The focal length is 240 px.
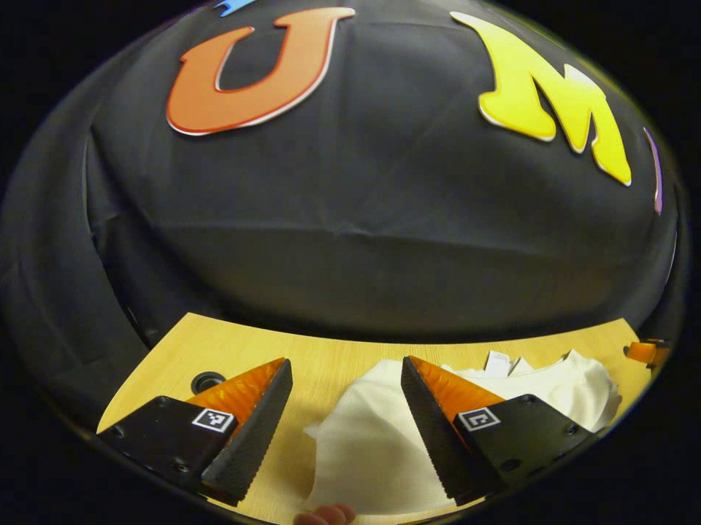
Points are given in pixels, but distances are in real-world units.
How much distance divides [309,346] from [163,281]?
1.008 ft

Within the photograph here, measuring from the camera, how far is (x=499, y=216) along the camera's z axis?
22.6cm

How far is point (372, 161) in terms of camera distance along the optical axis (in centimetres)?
21.6

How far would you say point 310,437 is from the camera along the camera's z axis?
0.167m

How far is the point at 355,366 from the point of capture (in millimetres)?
264

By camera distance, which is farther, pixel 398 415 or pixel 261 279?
pixel 261 279

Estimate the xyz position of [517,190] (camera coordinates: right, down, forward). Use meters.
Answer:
(0.192, -0.095, 0.207)

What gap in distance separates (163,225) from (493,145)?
454 mm

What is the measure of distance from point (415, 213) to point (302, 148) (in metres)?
0.144

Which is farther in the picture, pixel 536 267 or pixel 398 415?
pixel 536 267

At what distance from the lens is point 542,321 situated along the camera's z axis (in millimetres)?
305

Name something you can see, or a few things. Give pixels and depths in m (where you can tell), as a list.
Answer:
- wooden table [316, 357]: 0.275 m
- cream garment [369, 445]

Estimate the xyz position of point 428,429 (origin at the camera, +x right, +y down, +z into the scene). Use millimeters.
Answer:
(35, 83, 73)

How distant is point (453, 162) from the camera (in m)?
0.205

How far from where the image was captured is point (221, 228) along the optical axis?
0.874 ft

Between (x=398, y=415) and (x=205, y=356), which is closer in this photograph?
(x=398, y=415)

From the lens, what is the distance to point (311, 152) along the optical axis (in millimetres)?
216

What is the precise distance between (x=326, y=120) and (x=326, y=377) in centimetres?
32.4
